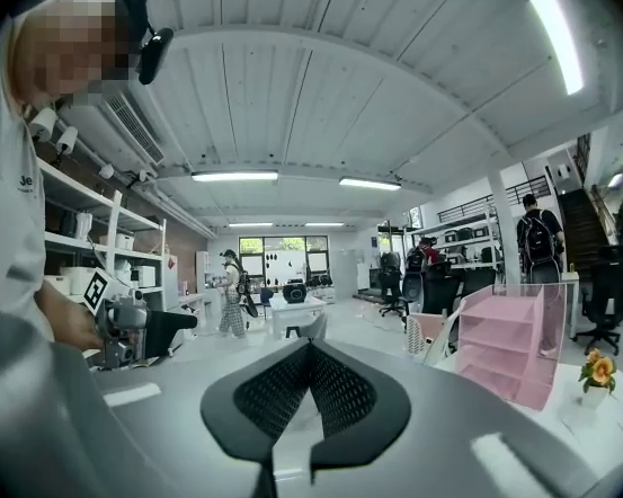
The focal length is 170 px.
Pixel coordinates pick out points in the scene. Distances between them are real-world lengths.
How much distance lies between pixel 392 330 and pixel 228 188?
416.8cm

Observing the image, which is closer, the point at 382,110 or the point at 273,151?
the point at 382,110

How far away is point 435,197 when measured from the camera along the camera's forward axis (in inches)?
141.90

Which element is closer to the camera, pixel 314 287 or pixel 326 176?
pixel 326 176

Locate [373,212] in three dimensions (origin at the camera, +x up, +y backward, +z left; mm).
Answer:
(1129, -4977, -1886)

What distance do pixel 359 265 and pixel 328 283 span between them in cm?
126.0

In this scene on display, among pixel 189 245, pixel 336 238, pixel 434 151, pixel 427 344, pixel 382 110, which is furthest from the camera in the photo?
pixel 336 238

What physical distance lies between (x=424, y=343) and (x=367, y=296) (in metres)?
4.388

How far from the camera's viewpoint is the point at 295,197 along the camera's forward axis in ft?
12.935

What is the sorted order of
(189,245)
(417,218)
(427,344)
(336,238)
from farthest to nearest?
(417,218), (336,238), (189,245), (427,344)

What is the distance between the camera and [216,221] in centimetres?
451.8

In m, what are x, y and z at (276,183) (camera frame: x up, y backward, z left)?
(1.304, -3.223, 0.688)

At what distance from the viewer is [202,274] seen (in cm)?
434.0

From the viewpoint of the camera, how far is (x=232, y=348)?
7.607 feet

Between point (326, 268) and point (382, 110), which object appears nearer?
point (382, 110)

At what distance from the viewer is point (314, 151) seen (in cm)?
237.5

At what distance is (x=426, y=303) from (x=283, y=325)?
1543 mm

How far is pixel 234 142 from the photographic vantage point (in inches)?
78.77

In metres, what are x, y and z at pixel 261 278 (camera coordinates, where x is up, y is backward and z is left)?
(-0.866, -4.814, 1.451)

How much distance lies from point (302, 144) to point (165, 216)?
3.174 m

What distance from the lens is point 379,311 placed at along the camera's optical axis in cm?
381.2

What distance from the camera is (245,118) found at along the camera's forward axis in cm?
164.8

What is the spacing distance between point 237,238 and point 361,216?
12.304 feet
